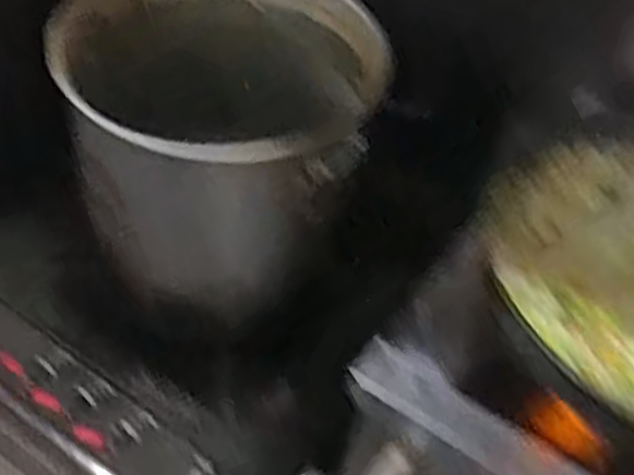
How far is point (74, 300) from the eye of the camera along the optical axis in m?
1.242

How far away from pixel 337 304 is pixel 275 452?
0.853 ft

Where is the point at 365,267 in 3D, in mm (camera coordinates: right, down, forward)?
(72, 46, 1271)

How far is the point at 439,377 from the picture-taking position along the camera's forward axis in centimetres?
82.2

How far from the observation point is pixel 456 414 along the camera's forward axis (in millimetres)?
818

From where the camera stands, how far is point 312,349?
1.283 metres

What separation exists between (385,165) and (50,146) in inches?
21.09

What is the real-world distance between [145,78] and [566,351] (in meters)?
0.776

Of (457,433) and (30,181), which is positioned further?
(30,181)

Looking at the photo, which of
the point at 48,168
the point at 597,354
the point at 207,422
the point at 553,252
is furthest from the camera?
the point at 207,422

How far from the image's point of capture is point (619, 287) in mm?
827

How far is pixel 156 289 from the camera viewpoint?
1233 millimetres

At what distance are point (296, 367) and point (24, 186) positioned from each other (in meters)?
0.499

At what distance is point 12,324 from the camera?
1.261m

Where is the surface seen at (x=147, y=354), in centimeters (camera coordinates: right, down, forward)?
(-26.4, 18.3, 126.8)

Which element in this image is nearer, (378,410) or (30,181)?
(378,410)

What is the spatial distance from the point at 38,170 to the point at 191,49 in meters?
0.286

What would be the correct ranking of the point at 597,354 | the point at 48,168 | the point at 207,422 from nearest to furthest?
1. the point at 597,354
2. the point at 48,168
3. the point at 207,422

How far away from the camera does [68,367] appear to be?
1251 millimetres

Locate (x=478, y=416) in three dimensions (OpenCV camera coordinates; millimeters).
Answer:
(157, 176, 825)

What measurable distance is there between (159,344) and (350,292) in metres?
0.307

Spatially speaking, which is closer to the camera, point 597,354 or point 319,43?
point 597,354

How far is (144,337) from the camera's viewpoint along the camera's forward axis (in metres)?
1.257
